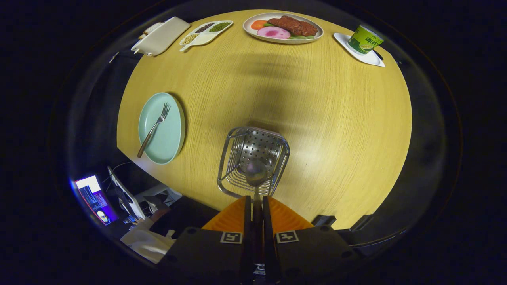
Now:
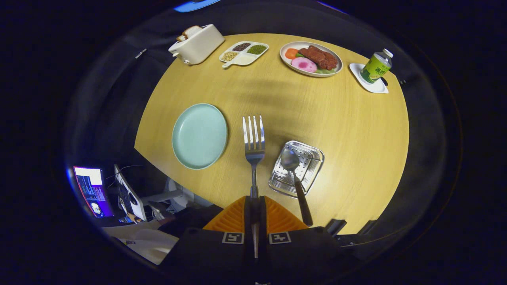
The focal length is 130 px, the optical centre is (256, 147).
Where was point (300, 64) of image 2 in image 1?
[269, 33]
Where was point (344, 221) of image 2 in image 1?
[333, 217]
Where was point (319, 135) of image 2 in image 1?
[295, 113]
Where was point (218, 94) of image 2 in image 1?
[176, 79]
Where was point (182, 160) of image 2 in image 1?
[150, 155]
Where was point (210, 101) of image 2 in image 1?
[169, 89]
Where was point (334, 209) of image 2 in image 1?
[320, 204]
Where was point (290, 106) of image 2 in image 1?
[255, 79]
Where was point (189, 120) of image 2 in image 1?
[152, 112]
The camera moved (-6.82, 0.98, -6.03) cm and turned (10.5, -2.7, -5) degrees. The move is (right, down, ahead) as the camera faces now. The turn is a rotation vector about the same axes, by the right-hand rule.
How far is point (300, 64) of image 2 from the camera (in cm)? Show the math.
Match in image 1: (269, 33)
Lens distortion: too large to triangulate
Depth by eye ~ 30.0 cm
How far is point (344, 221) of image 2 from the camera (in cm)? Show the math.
Match in image 1: (333, 217)
Lens distortion: too large to triangulate
Depth by eye ~ 24.0 cm
